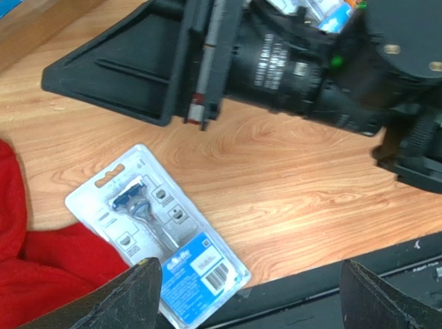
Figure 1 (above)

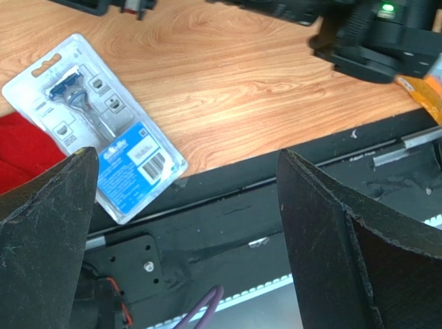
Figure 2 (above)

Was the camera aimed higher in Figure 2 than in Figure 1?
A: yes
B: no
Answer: B
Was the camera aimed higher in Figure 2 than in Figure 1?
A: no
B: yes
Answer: A
